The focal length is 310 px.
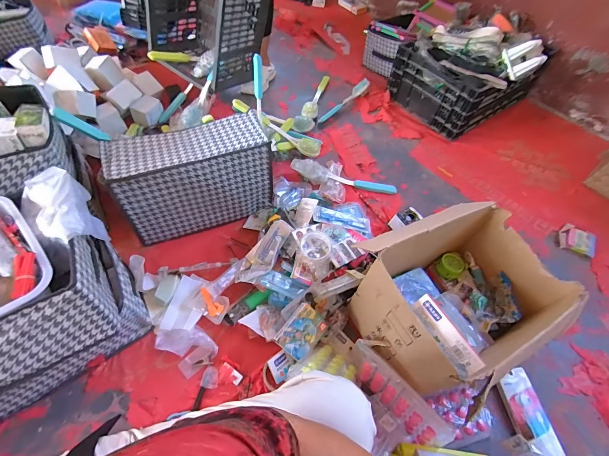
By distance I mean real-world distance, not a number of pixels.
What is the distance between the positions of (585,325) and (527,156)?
0.707m

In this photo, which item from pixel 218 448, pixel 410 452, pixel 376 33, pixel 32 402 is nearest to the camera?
pixel 218 448

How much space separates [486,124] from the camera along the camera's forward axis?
53.39 inches

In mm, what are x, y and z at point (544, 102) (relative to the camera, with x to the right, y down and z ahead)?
(1124, -590, 1477)

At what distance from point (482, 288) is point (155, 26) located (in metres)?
1.444

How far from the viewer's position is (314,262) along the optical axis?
81.3 centimetres

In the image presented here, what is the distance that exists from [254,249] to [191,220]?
0.210 metres

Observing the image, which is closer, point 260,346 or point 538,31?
point 260,346

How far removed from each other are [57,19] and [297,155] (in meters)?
1.503

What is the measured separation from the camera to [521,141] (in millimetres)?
1324

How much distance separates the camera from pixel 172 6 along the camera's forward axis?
123.1 centimetres

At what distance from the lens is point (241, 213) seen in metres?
0.988

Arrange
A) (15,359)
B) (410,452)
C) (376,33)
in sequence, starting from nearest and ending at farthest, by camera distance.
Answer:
(15,359), (410,452), (376,33)

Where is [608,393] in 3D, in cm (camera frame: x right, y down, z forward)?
(75.2, 41.1, 77.8)

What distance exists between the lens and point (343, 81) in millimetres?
1511

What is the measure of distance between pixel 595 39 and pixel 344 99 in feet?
3.281

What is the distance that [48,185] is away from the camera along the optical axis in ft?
2.111

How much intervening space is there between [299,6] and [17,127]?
1.776 meters

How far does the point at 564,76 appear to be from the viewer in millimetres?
1376

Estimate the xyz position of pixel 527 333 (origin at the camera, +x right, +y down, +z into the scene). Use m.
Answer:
(0.505, 0.239, 0.711)

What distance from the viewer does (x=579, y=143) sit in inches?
52.23

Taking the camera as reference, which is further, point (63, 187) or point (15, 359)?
point (63, 187)

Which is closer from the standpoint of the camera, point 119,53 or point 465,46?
point 465,46
